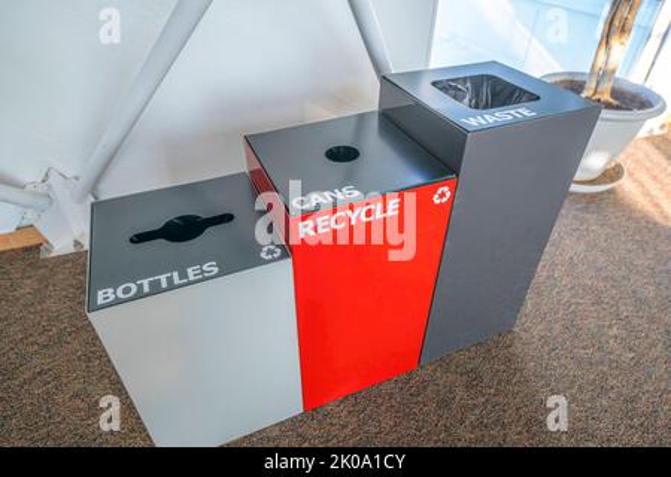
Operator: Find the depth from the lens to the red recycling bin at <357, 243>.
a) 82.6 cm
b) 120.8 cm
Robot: b
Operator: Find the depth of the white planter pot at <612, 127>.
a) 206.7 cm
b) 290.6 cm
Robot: a
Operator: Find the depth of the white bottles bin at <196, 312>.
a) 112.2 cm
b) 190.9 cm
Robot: a
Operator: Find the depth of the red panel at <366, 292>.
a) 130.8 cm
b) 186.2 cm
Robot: a
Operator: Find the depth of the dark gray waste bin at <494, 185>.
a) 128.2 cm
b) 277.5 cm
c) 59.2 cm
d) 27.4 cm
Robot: a
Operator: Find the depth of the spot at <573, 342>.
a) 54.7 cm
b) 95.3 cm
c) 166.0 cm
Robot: c
